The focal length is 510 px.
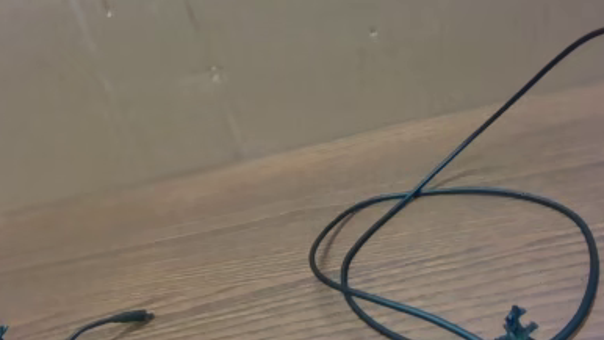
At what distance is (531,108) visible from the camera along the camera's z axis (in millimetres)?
558

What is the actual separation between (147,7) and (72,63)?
0.127 meters

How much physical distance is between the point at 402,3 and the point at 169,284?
1.249ft

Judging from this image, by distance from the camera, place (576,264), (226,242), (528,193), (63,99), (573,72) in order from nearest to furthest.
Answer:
(576,264)
(528,193)
(226,242)
(573,72)
(63,99)

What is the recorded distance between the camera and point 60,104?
2.101ft

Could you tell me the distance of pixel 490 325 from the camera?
1.059 feet

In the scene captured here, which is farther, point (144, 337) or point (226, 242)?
point (226, 242)

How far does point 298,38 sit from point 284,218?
0.217m

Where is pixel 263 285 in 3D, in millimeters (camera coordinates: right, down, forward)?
(-32, 95, 414)

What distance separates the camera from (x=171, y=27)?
1.932 feet

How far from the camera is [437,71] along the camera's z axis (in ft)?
1.943

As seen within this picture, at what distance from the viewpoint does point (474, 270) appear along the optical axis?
36.8 cm

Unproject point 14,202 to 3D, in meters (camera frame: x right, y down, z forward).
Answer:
(-0.427, 0.049, 0.714)

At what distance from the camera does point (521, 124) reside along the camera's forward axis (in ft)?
1.751

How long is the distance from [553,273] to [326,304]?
5.96 inches

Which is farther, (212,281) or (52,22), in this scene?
(52,22)

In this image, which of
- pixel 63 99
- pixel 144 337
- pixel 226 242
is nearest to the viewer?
pixel 144 337

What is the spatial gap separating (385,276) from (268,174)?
0.245 metres

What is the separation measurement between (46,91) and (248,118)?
26.9 cm

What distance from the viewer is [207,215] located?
1.787 ft

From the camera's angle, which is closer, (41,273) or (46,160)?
(41,273)

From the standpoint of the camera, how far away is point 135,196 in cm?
64.8

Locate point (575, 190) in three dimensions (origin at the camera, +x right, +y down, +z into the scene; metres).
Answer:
(0.211, 0.016, 0.418)
